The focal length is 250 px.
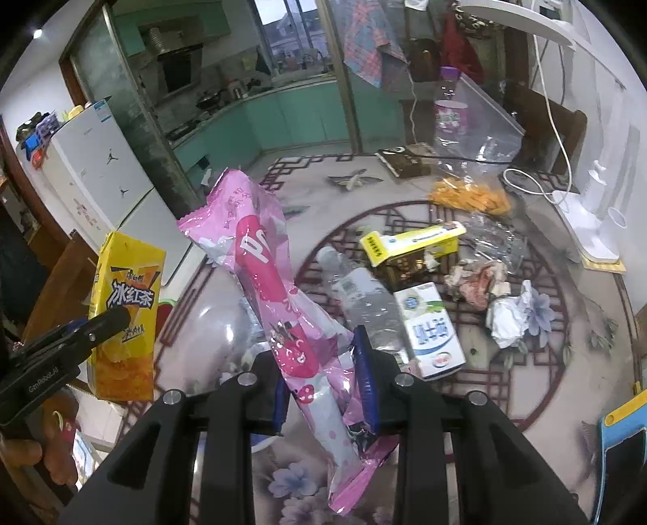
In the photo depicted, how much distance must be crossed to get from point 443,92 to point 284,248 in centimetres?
44.1

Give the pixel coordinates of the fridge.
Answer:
(109, 162)

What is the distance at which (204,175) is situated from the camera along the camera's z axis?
178.5 cm

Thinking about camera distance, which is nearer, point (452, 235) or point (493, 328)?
point (493, 328)

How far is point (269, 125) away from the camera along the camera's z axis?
2.397m

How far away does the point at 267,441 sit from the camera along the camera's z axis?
0.241 meters

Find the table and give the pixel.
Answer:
(566, 404)

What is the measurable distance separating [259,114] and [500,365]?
9.599 feet

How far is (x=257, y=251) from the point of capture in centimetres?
8.5

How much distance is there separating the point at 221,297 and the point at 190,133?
1984 mm

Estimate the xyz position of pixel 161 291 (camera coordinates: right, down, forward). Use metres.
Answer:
(-1.254, 0.148, 1.616)

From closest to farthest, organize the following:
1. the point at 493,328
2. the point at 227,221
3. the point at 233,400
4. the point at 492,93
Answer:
the point at 233,400 → the point at 227,221 → the point at 493,328 → the point at 492,93

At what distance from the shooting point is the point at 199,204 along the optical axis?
1.702 metres

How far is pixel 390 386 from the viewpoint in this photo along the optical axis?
7.5 cm

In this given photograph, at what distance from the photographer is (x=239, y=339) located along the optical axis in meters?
0.341

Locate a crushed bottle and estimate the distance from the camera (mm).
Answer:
(364,299), 268 mm

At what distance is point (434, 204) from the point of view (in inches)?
16.79

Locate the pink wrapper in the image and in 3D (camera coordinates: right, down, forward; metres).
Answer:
[279, 299], at (-0.015, 0.009, 0.084)

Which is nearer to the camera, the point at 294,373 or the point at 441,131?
the point at 294,373

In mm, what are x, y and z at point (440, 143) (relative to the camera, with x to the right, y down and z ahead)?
(208, -231, 368)

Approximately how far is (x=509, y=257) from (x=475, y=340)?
0.148m
